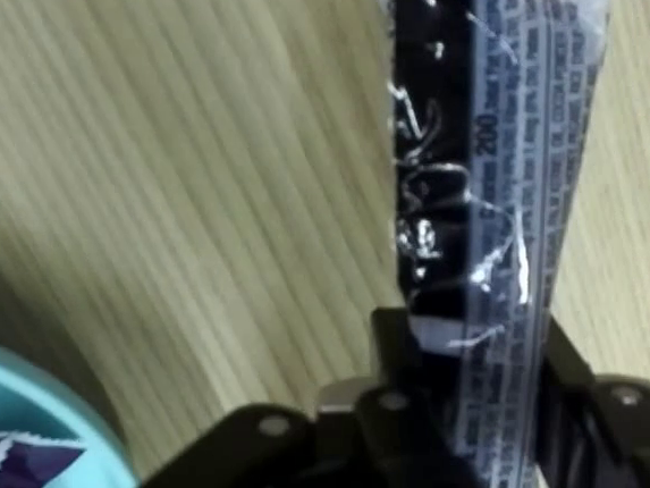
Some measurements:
Query: So how far away from us is the dark-wrapped bar near (487, 160) in this picture? A rough figure will do. Reply in plain English.
Result: I'd say 134mm.
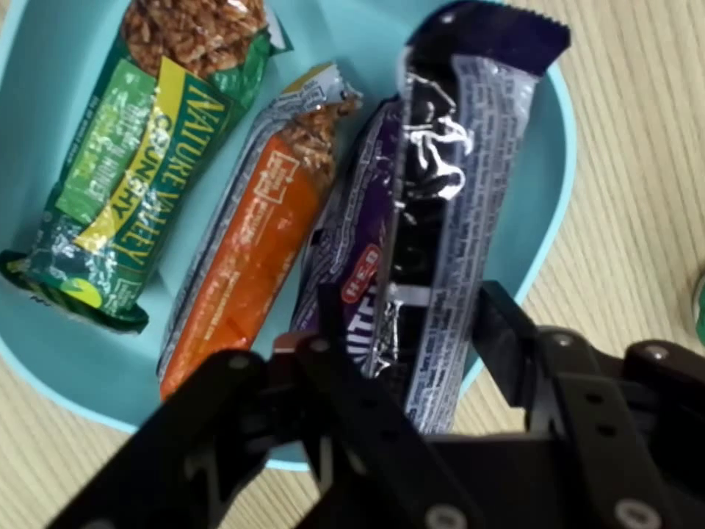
Query: So how far away from us is the blue tray near (71, 374) in this picture? A rough figure will do. Reply in plain English.
Result: I'd say 195mm.
